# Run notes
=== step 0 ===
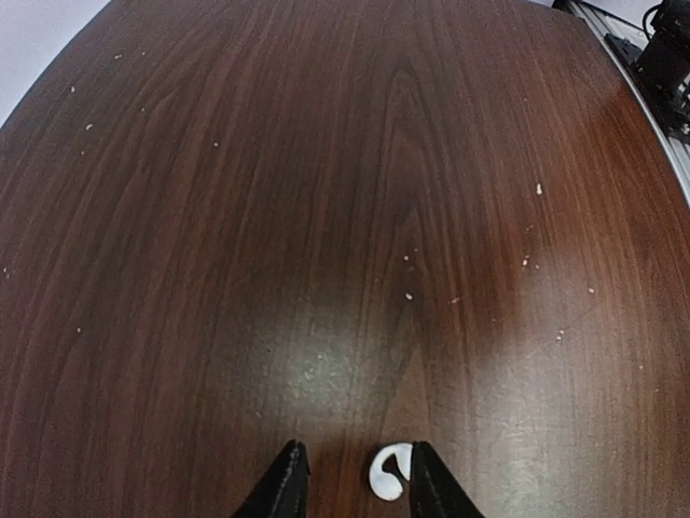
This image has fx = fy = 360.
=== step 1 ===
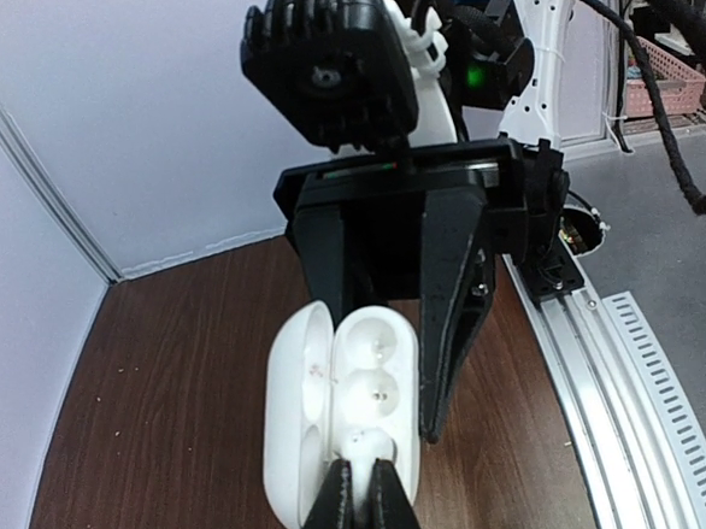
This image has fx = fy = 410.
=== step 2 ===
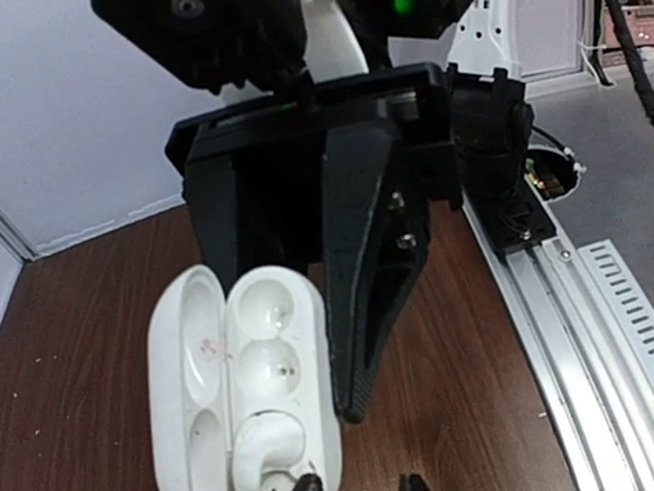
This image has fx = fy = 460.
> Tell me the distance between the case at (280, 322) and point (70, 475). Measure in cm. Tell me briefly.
Going straight from the case at (280, 322) to point (70, 475) covers 45cm.
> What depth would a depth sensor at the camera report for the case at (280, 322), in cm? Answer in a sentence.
The distance between the camera and the case at (280, 322) comes out to 11cm.
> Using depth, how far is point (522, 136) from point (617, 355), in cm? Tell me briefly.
Taking depth into account, point (522, 136) and point (617, 355) are 21cm apart.
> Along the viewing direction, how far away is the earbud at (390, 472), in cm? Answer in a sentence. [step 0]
Judging by eye, the earbud at (390, 472) is 15cm from the camera.
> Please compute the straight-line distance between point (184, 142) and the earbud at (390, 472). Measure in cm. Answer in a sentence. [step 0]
The Euclidean distance from point (184, 142) to the earbud at (390, 472) measures 24cm.
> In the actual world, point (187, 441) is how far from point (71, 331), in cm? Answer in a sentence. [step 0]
The direct distance between point (187, 441) and point (71, 331) works out to 10cm.
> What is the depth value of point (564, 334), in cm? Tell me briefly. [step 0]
The camera sees point (564, 334) at a depth of 18cm.
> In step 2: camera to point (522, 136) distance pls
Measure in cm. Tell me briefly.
Looking through the camera, point (522, 136) is about 39cm away.
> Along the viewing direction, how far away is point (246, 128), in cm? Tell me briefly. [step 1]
The photo places point (246, 128) at a depth of 59cm.
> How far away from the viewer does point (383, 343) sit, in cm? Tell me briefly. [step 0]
Judging by eye, point (383, 343) is 18cm from the camera.
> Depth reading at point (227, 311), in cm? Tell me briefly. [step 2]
The range from the camera to point (227, 311) is 11cm.
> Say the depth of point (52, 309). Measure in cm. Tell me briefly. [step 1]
Point (52, 309) sits 59cm from the camera.
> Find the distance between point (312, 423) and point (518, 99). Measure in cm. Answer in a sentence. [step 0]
The vector from point (312, 423) to point (518, 99) has a length of 29cm.
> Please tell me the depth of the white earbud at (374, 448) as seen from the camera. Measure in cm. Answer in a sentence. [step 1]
The camera is separated from the white earbud at (374, 448) by 9cm.
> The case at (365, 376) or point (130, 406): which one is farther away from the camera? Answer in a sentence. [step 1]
Looking at the case at (365, 376) and point (130, 406), the one further back is point (130, 406).
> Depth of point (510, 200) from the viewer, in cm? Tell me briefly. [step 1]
Point (510, 200) has a depth from the camera of 15cm.
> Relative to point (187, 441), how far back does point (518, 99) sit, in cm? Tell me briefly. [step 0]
The depth of point (518, 99) exceeds that of point (187, 441) by 11cm.
